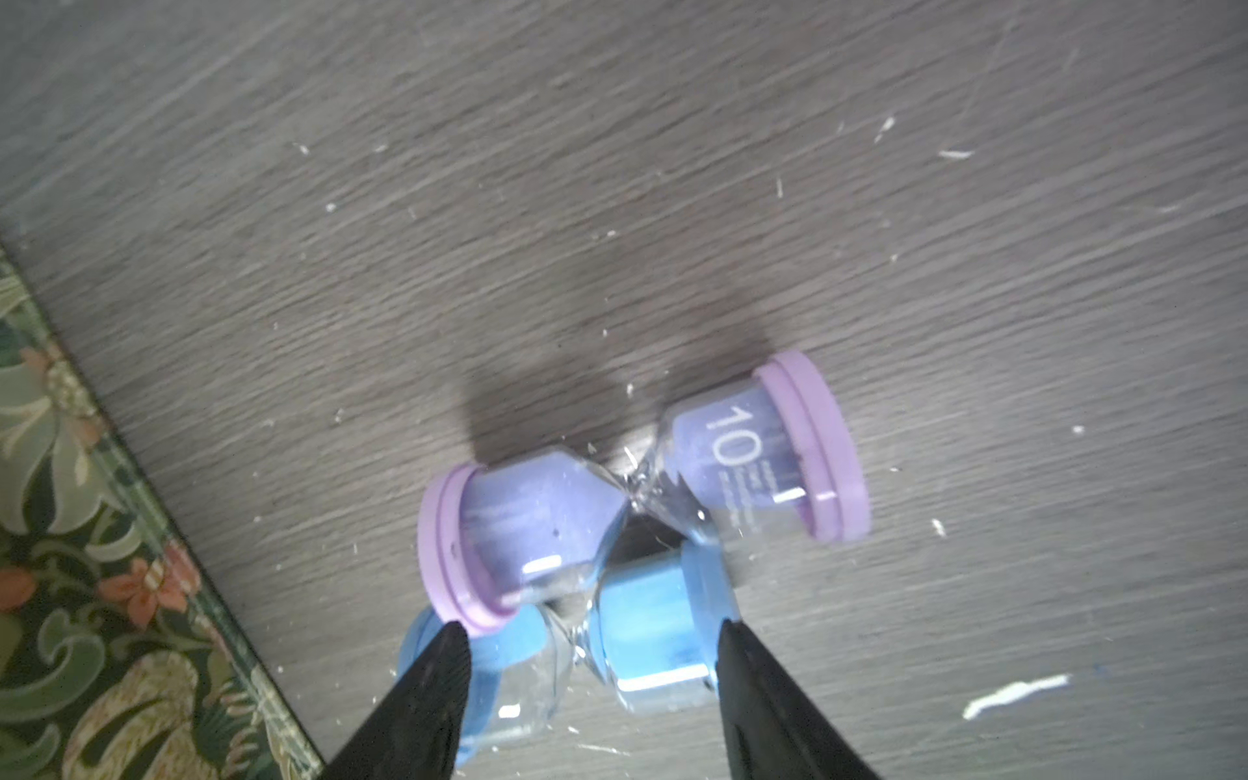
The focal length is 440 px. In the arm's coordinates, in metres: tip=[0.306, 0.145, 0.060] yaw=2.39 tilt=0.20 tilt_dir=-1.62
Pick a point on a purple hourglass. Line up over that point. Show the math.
Purple hourglass: at (534, 521)
Going straight down, the gripper lands at: (633, 509)
Gap right in the picture: about -0.023 m
Gap up in the picture: about 0.013 m, after correcting for the viewing angle (in raw pixels, the point is below the landing spot)
Picture right, in the arm's axes = (cos(yaw), sin(yaw)) = (cos(2.39), sin(2.39)) = (-0.731, 0.683)
Picture up, in the arm's axes = (-sin(yaw), cos(yaw)) = (-0.683, -0.731)
Move = gap right * picture right + gap up * picture up = -0.023 * (-0.731, 0.683) + 0.013 * (-0.683, -0.731) = (0.008, -0.025) m
New position = tip + move = (0.306, 0.145) + (0.008, -0.025) = (0.314, 0.120) m
Distance to move = sqrt(0.008^2 + (-0.025)^2) = 0.026 m
Lined up already (within 0.02 m)? 0.026 >= 0.02, so no
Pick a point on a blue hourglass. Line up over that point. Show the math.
Blue hourglass: at (648, 641)
Going straight down, the gripper lands at: (633, 509)
Gap right in the picture: about 0.007 m
Gap up in the picture: about -0.019 m
Picture right, in the arm's axes = (cos(yaw), sin(yaw)) = (cos(2.39), sin(2.39)) = (-0.731, 0.683)
Picture up, in the arm's axes = (-sin(yaw), cos(yaw)) = (-0.683, -0.731)
Move = gap right * picture right + gap up * picture up = 0.007 * (-0.731, 0.683) + (-0.019) * (-0.683, -0.731) = (0.008, 0.019) m
New position = tip + move = (0.306, 0.145) + (0.008, 0.019) = (0.314, 0.164) m
Distance to move = sqrt(0.008^2 + 0.019^2) = 0.021 m
Lined up already (within 0.02 m)? 0.021 >= 0.02, so no
